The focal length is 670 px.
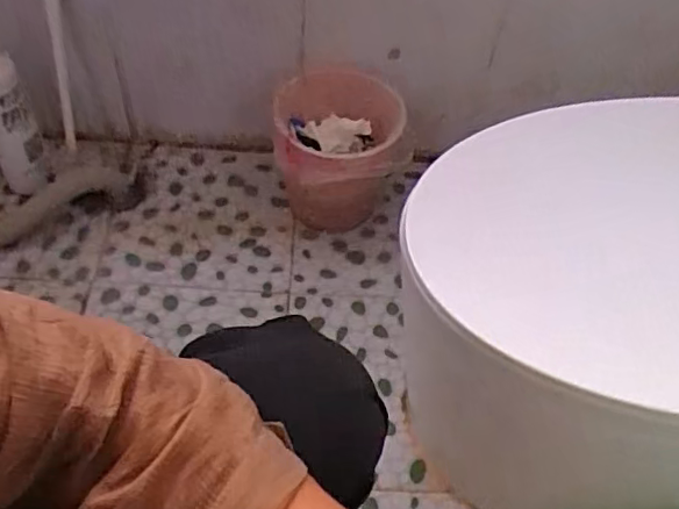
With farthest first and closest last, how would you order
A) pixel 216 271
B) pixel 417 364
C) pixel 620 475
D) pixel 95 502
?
pixel 216 271
pixel 417 364
pixel 620 475
pixel 95 502

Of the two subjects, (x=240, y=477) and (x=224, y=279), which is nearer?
(x=240, y=477)

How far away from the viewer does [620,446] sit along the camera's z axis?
2.467 ft

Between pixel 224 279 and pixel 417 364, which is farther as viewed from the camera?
pixel 224 279

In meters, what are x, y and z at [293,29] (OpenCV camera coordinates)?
(-0.085, -0.418, 1.244)

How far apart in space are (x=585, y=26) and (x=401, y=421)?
75.0cm

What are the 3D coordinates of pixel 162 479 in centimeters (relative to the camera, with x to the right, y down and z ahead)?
(-8.5, 10.8, 32.0)

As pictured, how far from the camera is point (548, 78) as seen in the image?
1.260 m

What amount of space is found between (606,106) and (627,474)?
408 mm

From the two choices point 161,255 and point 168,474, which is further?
point 161,255

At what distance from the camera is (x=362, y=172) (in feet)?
3.314

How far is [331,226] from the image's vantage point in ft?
3.720

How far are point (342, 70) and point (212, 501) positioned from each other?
35.29 inches

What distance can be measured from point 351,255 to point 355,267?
24 mm

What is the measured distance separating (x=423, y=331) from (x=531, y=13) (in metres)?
0.594

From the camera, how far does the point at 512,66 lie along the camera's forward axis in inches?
50.56

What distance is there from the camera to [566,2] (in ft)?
3.721

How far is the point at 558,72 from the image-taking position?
4.107 feet

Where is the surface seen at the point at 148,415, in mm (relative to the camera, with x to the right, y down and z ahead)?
(-94, 79, 330)

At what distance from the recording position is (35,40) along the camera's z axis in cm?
112.2

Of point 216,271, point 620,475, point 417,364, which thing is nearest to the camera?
point 620,475

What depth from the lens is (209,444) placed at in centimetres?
32.6

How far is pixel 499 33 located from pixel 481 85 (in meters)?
0.143
